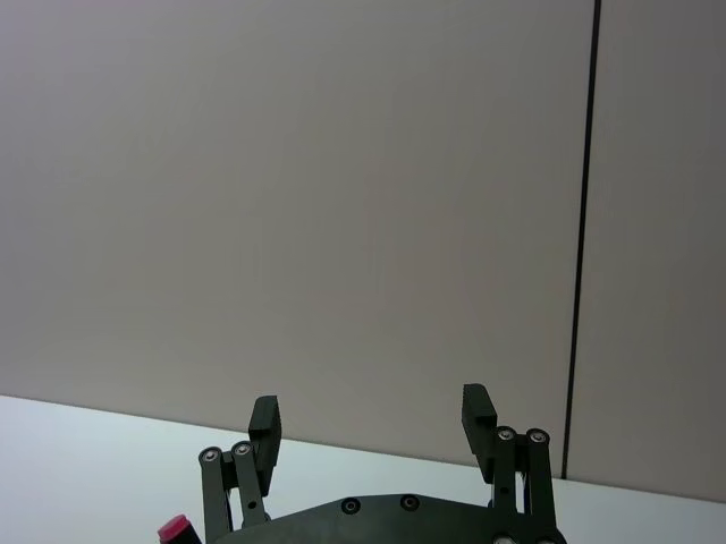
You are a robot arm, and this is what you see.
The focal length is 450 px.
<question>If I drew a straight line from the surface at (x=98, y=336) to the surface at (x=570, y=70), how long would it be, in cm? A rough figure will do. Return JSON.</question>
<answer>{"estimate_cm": 55}</answer>
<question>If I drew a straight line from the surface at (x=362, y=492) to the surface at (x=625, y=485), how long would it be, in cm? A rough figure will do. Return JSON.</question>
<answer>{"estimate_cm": 23}</answer>
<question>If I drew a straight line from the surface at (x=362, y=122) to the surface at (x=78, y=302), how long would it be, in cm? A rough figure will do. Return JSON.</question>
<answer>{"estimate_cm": 40}</answer>
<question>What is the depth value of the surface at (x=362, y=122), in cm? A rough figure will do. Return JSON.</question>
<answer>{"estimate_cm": 36}</answer>
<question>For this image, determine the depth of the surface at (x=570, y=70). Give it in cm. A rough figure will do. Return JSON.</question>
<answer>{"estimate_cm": 30}</answer>
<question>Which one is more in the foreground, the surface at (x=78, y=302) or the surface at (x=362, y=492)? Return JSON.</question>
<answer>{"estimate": "surface at (x=362, y=492)"}</answer>
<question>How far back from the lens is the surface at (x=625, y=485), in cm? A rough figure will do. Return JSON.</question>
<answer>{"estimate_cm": 37}</answer>
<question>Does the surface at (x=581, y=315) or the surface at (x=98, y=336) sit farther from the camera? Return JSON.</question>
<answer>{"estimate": "surface at (x=98, y=336)"}</answer>
